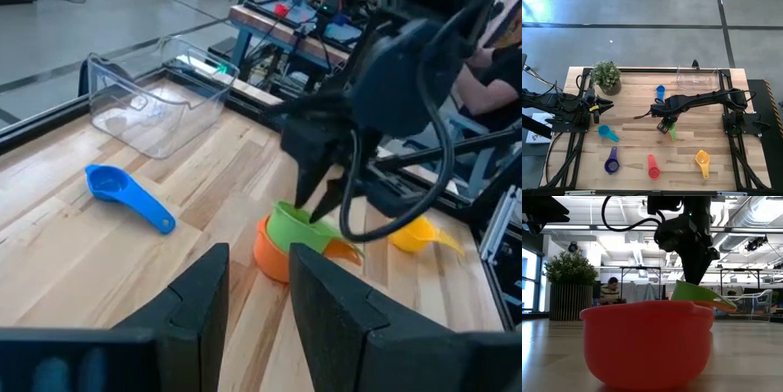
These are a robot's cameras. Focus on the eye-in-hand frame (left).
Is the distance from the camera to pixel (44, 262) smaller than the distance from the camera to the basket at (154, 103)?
yes
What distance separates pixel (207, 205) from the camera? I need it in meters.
0.506 meters
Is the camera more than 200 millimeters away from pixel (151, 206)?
yes
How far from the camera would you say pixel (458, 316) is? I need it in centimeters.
52.8 centimeters
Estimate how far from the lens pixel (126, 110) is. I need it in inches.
20.2 inches
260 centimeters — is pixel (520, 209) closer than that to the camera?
no
